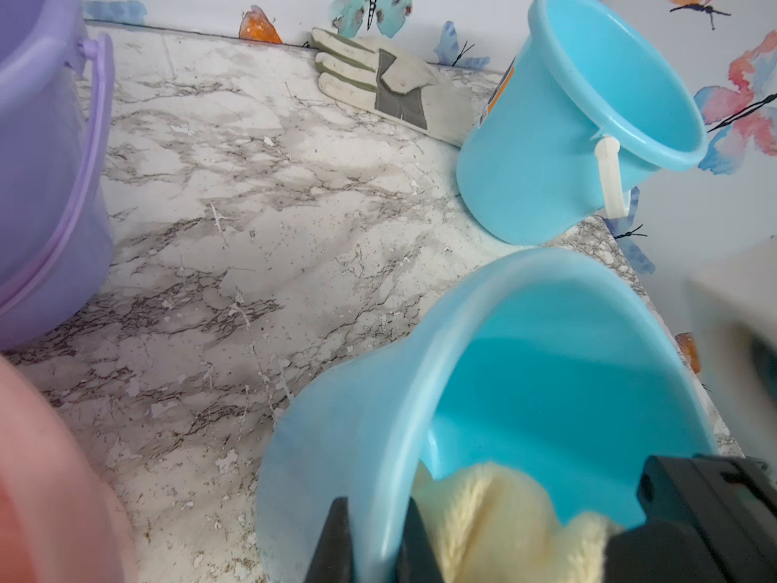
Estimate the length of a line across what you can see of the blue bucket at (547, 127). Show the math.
True size ≈ 17.3 cm
Edge pixels: (515, 60), (624, 214)
Size in pixels = sqrt((624 - 515)^2 + (214 - 60)^2) = 189 px
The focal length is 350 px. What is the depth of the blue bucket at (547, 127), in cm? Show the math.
Depth = focal length * true size / size in pixels = 350 * 17.3 / 189 = 32.0 cm
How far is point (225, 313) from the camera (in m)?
0.294
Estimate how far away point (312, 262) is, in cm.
34.4
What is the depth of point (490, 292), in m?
0.096
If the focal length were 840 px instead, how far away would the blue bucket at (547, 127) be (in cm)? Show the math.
Depth = focal length * true size / size in pixels = 840 * 17.3 / 189 = 76.9 cm
